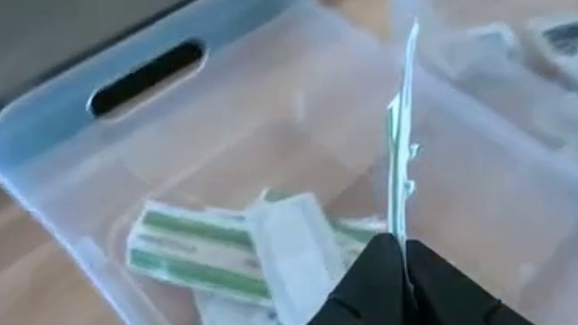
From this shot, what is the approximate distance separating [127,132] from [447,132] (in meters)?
0.178

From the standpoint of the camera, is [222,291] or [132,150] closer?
[222,291]

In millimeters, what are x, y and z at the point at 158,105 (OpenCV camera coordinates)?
(-74, -33, 306)

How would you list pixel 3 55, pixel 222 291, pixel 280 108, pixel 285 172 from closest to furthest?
pixel 222 291 → pixel 285 172 → pixel 280 108 → pixel 3 55

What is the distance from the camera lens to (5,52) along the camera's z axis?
174.9 centimetres

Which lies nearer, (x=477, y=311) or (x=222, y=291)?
(x=477, y=311)

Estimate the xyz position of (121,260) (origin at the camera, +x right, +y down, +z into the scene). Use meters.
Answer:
(-0.077, 0.046, 0.247)

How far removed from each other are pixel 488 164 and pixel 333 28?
0.139m

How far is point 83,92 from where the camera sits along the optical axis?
0.215 meters

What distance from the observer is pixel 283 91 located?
305mm

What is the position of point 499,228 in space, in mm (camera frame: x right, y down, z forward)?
(103, 33, 237)

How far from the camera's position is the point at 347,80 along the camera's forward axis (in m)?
0.305

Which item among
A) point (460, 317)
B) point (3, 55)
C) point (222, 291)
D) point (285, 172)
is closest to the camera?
point (460, 317)

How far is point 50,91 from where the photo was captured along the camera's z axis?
20.6 centimetres

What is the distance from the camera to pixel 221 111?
0.299 m

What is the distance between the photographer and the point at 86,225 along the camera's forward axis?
262 mm

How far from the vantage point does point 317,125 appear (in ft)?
0.940

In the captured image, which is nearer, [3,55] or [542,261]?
[542,261]

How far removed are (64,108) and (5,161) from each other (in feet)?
0.095

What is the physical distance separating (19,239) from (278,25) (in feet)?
0.636

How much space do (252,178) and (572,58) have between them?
18.6 cm

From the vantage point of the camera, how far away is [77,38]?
1770 millimetres

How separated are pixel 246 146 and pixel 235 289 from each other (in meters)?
0.089
